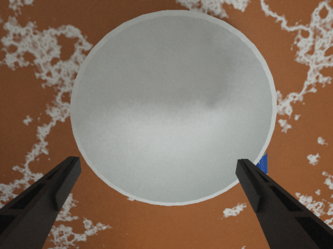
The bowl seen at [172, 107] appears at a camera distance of 18.6 centimetres.
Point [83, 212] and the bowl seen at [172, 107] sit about 13.5 centimetres from each other.
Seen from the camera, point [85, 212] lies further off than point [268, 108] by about 6.3 centimetres.
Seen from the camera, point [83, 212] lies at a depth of 22.4 centimetres.
